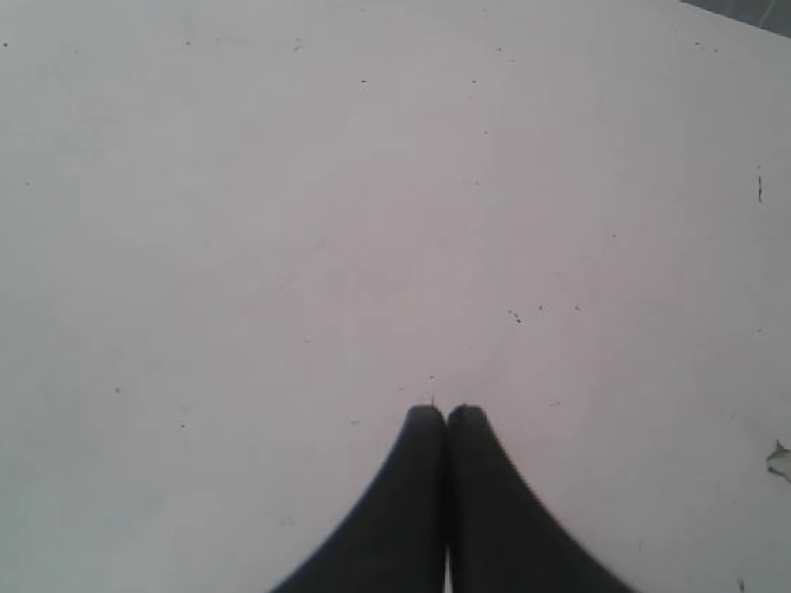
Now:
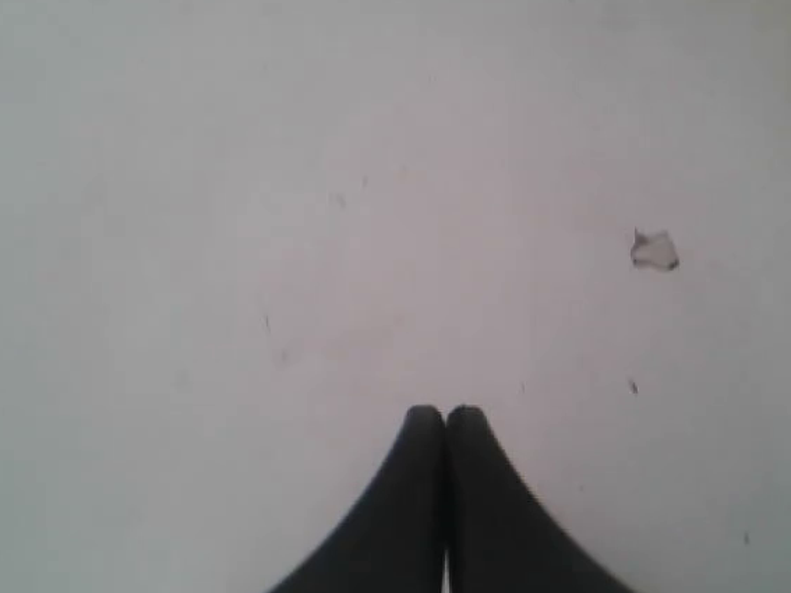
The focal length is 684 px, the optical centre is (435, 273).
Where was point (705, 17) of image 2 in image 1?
out of view
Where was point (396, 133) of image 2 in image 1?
[579, 268]
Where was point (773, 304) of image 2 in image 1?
out of view
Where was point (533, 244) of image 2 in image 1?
[678, 417]
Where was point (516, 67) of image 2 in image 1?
[700, 241]
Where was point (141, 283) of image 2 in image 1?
[339, 332]
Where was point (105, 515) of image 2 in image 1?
[267, 527]
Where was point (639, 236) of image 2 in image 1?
[780, 447]
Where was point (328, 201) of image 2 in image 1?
[506, 311]
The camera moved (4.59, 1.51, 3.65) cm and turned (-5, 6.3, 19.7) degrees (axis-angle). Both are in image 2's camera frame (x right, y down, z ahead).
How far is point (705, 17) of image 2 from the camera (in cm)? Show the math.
In image 1: out of view, so can't triangulate
Depth by eye ≈ 42.7 cm
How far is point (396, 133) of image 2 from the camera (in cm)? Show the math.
In image 1: (579, 268)
Lens distortion: small
Without the rotation = (579, 268) rotated by (5, -6.3, -19.7) degrees = (484, 175)
Parallax in x = 484 − 396 = 88 px
Pixels from centre = 484 − 435 = 49 px
Depth = (focal length × move right − pixels from centre × move ahead) / parallax = (684 × 4.59 − 49 × 3.65) / 88 = (3139.56 − 178.85) / 88 = 2960.71 / 88 = 33.6 cm
